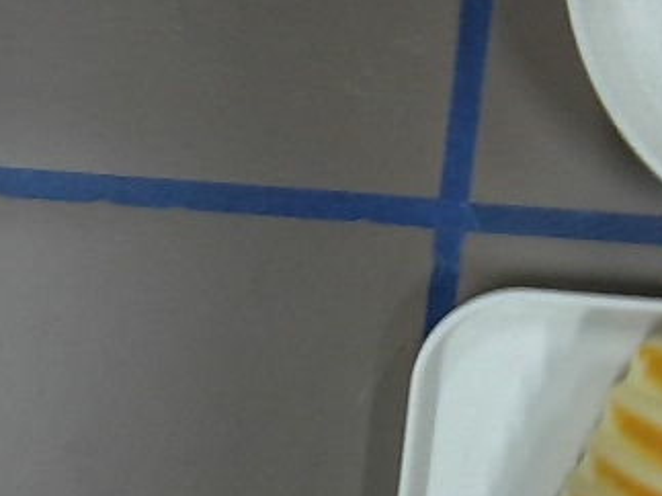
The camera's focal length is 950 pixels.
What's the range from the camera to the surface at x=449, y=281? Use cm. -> about 31.6 cm
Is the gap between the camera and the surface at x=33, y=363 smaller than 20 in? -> yes
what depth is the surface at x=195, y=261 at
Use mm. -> about 313 mm
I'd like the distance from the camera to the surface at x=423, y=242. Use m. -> about 0.313 m
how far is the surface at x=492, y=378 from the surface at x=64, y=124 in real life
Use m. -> about 0.164 m
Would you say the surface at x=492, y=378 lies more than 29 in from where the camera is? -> no
